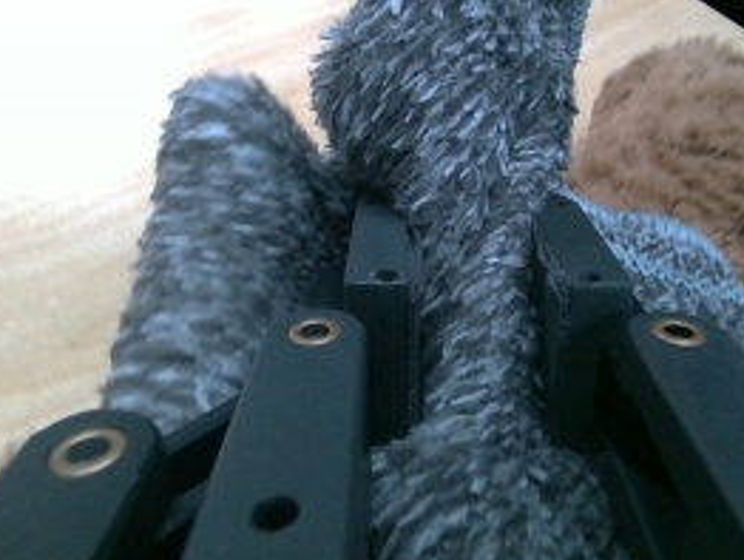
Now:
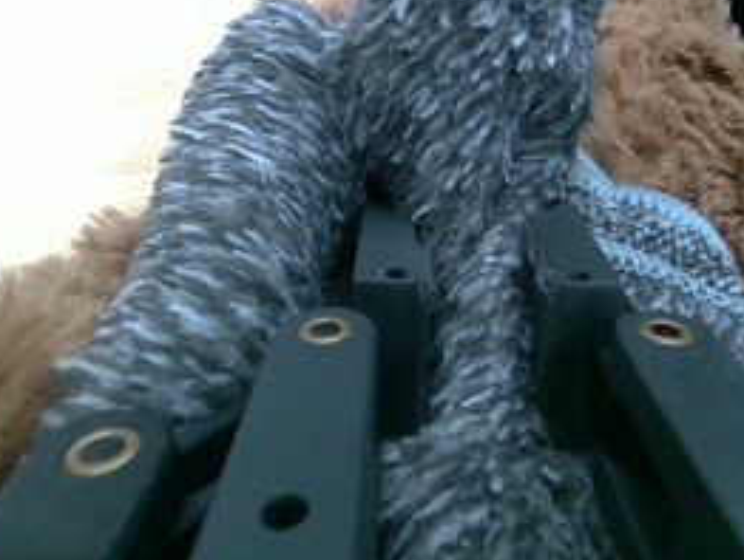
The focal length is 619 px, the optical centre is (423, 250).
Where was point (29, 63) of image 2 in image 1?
[137, 102]
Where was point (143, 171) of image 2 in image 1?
hidden
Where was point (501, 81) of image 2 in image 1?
moved
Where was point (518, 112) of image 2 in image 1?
moved
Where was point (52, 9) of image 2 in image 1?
[153, 21]
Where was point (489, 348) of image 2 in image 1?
moved
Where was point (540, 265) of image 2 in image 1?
on the gripper
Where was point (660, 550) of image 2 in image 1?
on the gripper
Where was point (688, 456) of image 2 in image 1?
on the gripper
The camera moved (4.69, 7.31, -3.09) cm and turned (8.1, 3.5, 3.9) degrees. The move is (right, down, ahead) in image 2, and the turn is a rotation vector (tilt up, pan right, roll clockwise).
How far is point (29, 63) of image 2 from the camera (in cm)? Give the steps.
Match in image 1: (137, 102)
Lens distortion: small
Corrected for the turn = (137, 102) rotated by (-8.1, -3.5, -3.9) degrees = (90, 210)
Parallax in y = 210 - 63 = 147 px
Pixels from centre = 210 - 250 = -40 px
Depth = (focal length * move down - pixels from centre * move ahead) / parallax = (619 * 7.31 - (-40) * (-3.09)) / 147 = (4524.89 - 123.6) / 147 = 4401.29 / 147 = 29.9 cm
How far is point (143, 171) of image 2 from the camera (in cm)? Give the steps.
Match in image 1: hidden, so can't triangulate
Estimated depth: about 25.9 cm
